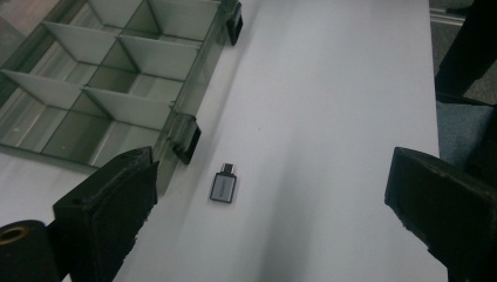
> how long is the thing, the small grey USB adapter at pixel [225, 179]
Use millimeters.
about 27 mm
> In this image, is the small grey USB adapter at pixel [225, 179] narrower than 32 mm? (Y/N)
Y
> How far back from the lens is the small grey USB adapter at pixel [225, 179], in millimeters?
about 172 mm
